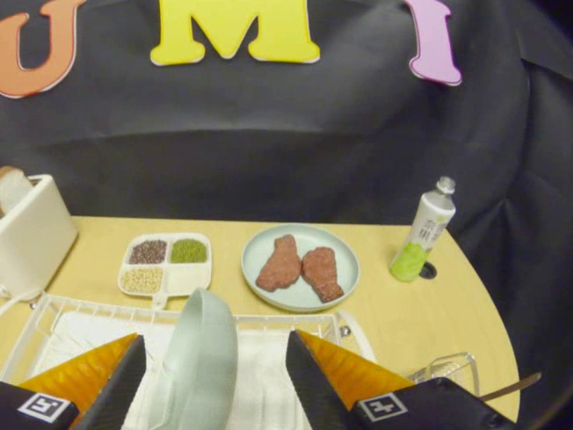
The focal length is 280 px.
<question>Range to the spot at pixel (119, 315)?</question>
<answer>about 33.5 cm</answer>
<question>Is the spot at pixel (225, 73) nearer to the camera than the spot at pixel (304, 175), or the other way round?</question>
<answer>the spot at pixel (225, 73)</answer>
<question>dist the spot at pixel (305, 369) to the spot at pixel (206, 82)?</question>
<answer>about 58.3 cm</answer>
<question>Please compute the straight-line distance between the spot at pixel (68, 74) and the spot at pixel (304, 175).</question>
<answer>about 61.5 cm</answer>
